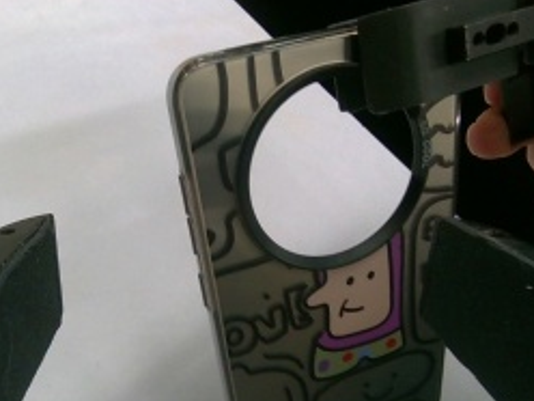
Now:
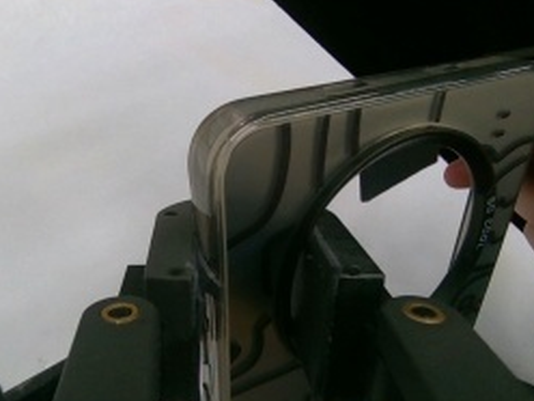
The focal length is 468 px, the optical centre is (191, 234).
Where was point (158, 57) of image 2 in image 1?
[154, 78]
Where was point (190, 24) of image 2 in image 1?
[187, 51]
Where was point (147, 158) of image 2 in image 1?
[139, 174]
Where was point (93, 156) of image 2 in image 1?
[83, 168]
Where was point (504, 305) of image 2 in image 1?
hidden
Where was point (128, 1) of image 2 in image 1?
[126, 25]
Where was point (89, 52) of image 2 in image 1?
[85, 69]
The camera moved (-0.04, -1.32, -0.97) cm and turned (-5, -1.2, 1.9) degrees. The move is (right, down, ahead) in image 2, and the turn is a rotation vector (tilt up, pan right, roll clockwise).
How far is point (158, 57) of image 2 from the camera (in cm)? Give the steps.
In image 1: (154, 78)
Lens distortion: small
Corrected for the turn = (154, 78) rotated by (5, 1.2, -1.9) degrees = (157, 33)
Disparity in y = 33 - 57 = -24 px
Pixels from centre = 33 - 234 = -201 px
Depth = (focal length * move down - pixels from centre * move ahead) / disparity = (468 * (-1.32) - (-201) * (-0.97)) / (-24) = (-617.76 - 194.97) / (-24) = -812.73 / (-24) = 33.9 cm
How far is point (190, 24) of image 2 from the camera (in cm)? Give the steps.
In image 1: (187, 51)
Lens distortion: small
Corrected for the turn = (187, 51) rotated by (5, 1.2, -1.9) degrees = (190, 2)
Disparity in y = 2 - 24 = -22 px
Pixels from centre = 2 - 234 = -232 px
Depth = (focal length * move down - pixels from centre * move ahead) / disparity = (468 * (-1.32) - (-232) * (-0.97)) / (-22) = (-617.76 - 225.04) / (-22) = -842.8 / (-22) = 38.3 cm
